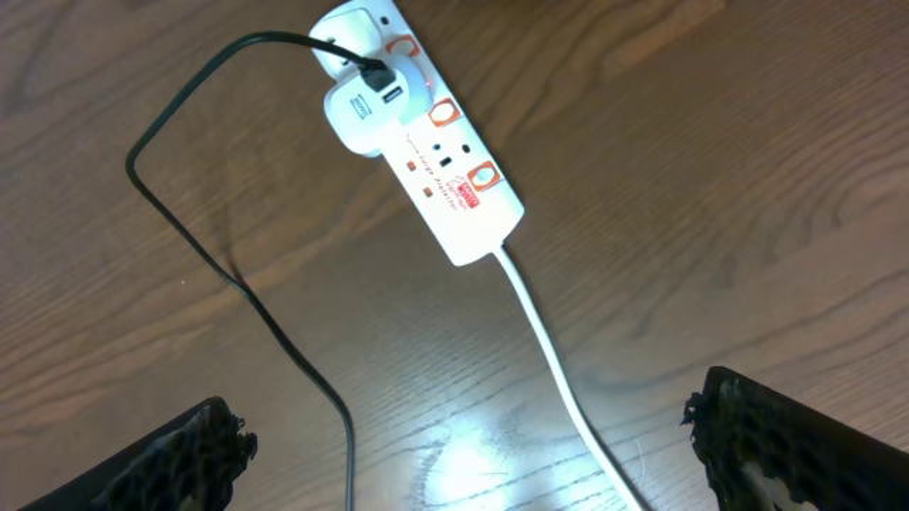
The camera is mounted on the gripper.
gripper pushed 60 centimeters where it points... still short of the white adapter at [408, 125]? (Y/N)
N
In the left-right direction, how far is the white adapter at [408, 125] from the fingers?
Left 3.2 centimeters
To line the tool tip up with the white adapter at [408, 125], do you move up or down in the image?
Up
